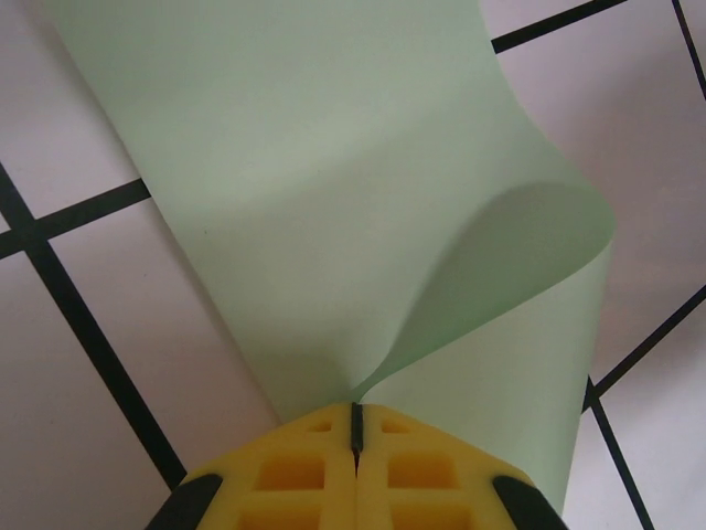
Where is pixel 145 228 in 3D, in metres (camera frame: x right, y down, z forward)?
(-0.039, -0.007, 0.082)

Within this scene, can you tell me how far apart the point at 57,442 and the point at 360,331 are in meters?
0.060

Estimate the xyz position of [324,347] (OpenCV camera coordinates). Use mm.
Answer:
(-6, 17, 94)

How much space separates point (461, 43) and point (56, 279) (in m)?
0.107

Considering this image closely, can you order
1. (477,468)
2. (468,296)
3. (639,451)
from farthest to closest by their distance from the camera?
(639,451)
(468,296)
(477,468)

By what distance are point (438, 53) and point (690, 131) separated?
0.332 feet

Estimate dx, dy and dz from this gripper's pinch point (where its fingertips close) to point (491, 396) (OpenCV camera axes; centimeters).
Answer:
(3.4, -0.2, 1.5)

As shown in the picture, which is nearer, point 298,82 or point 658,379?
point 298,82

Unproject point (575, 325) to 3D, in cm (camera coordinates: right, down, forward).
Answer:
(6.2, 1.6, 12.1)

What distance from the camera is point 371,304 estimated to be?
9.8cm

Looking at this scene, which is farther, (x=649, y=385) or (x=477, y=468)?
(x=649, y=385)

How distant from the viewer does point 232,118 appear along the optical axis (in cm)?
8.9

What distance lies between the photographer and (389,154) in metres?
0.103

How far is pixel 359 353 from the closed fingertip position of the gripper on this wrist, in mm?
15

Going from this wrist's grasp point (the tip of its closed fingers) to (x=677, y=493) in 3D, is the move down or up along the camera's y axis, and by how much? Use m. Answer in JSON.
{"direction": "down", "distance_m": 0.037}

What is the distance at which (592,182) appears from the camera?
0.421ft

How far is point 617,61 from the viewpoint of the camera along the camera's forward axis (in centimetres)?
13.5

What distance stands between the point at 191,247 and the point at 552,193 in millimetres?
96

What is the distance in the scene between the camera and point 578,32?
0.423ft

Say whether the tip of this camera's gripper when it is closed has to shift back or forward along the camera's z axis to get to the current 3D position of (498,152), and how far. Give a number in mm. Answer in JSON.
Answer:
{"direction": "forward", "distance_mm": 21}

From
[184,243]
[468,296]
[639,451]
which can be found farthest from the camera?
[639,451]

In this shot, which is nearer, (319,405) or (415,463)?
(415,463)

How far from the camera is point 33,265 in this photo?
7.5 centimetres

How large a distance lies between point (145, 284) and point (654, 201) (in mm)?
150

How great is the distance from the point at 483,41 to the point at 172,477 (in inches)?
4.96

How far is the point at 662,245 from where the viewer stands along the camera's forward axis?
0.457 feet

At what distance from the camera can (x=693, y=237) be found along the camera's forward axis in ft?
0.478
